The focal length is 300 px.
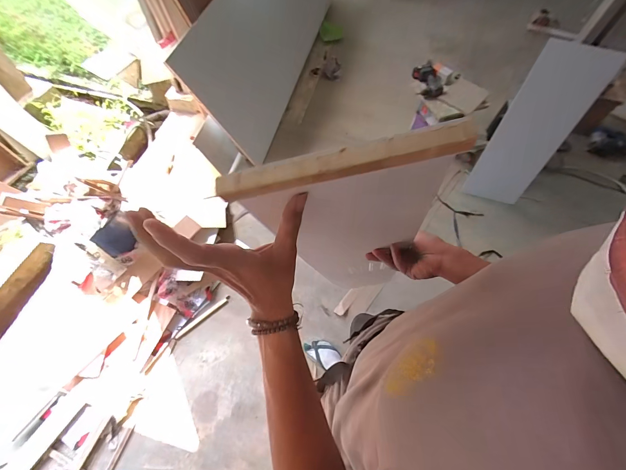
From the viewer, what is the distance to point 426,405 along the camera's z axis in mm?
182

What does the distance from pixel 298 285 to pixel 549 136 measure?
1528 mm

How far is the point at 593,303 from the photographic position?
0.136 meters

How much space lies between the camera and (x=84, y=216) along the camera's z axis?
53.27 inches

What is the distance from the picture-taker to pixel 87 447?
50.38 inches

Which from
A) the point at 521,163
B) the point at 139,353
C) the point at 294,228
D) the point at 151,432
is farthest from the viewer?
the point at 521,163

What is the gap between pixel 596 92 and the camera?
1.370 m

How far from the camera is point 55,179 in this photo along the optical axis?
1421 mm

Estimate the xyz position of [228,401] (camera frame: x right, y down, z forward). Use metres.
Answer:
(-0.382, 0.755, 1.363)

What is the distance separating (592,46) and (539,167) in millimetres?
661

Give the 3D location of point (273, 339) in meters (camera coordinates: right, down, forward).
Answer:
(-0.041, 0.109, 0.311)

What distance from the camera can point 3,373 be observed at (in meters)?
1.439

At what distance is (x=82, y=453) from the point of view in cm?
126.0

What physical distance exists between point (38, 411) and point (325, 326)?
52.27 inches

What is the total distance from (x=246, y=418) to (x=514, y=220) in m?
1.985

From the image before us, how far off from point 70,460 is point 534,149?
2627mm

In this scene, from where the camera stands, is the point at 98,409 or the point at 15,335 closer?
the point at 98,409

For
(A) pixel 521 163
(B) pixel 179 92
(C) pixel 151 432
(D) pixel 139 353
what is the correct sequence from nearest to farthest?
(C) pixel 151 432 < (D) pixel 139 353 < (A) pixel 521 163 < (B) pixel 179 92

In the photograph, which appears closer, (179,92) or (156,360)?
(156,360)

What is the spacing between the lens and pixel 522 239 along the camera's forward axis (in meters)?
2.023

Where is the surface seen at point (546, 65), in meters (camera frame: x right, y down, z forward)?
(0.997, -0.720, 1.254)

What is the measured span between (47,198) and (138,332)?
2.477 ft
